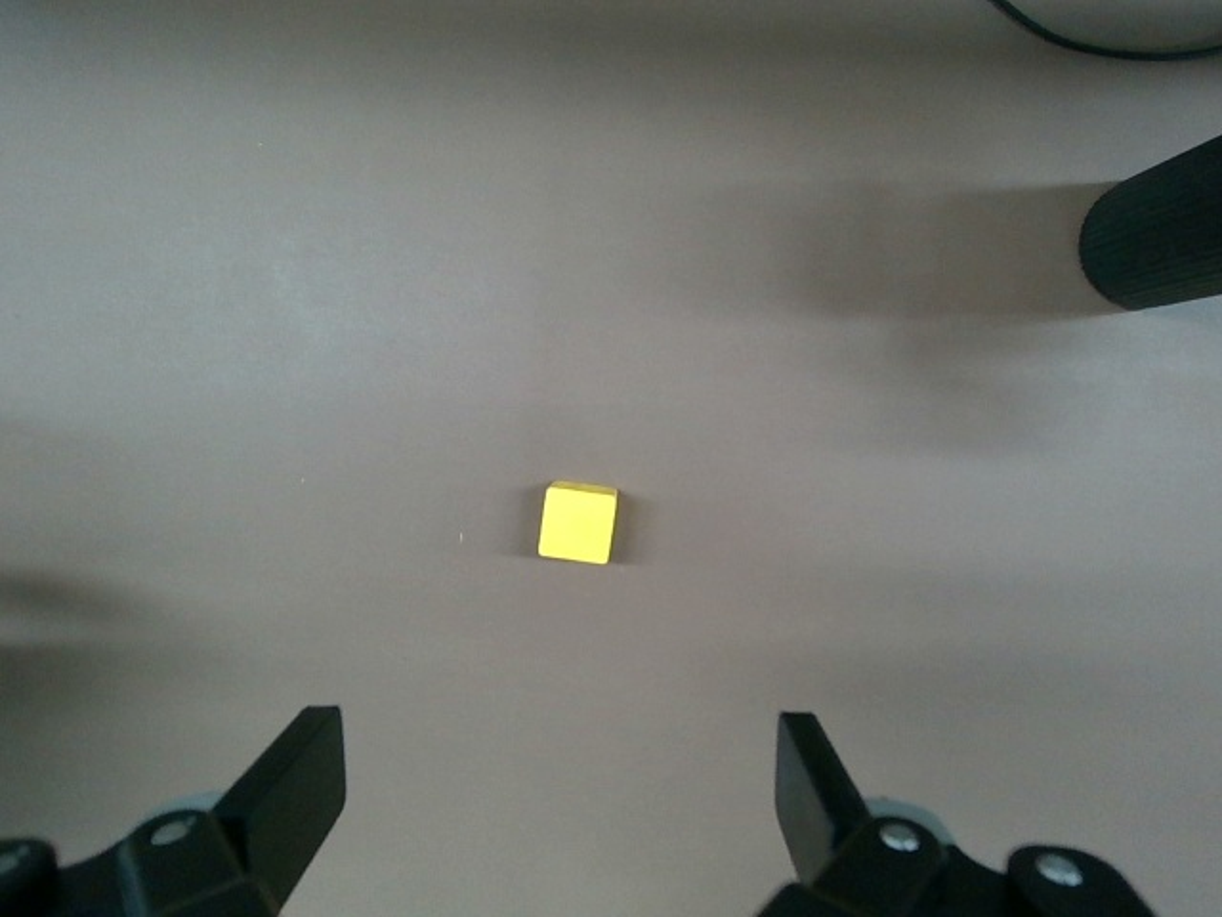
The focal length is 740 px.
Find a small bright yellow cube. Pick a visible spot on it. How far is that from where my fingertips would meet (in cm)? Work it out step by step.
Where the fingertips would meet: pixel (567, 730), depth ≈ 16.4 cm
Small bright yellow cube: pixel (579, 511), depth ≈ 52.1 cm
Ahead = object depth - fingertip depth = 52.1 - 16.4 = 35.7 cm
Right of the fingertips ≈ -1.5 cm
Down from the fingertips ≈ -2.5 cm
Total distance = √(ahead² + right² + down²) = √(35.7² + (-1.5)² + (-2.5)²) = 35.8 cm
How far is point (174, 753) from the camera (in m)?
0.59
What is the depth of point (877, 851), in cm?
10.1
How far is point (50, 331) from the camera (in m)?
0.57
